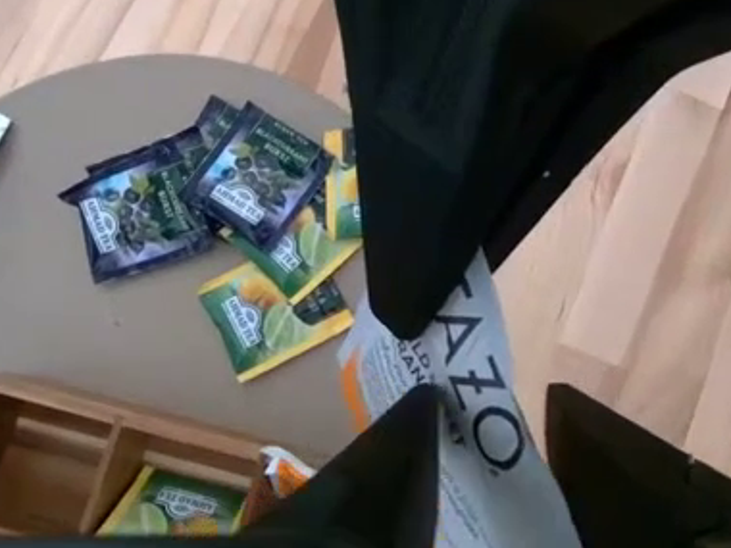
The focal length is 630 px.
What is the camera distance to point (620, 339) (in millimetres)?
366

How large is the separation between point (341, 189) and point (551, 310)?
0.150 metres

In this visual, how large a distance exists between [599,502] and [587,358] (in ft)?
1.014

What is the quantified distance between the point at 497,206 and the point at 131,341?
0.340m

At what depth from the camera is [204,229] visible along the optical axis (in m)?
0.389

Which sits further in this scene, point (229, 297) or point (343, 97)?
point (343, 97)

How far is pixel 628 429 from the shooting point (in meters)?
0.081

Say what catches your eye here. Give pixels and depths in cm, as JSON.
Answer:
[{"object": "round grey mat", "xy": [50, 368], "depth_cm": 38.9}, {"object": "wooden tray", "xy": [31, 460], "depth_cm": 36.9}]

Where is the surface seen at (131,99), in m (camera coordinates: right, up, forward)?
(-0.149, 0.112, 0.427)

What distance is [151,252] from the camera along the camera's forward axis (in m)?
0.390

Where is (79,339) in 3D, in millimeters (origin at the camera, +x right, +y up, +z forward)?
(-169, -40, 392)

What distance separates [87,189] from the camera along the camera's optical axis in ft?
1.275

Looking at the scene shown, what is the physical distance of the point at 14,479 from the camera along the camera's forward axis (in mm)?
366

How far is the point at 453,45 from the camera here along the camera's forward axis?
77mm

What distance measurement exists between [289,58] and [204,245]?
0.138 m

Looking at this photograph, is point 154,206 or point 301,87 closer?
point 154,206

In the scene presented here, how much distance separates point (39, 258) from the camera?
1.332ft
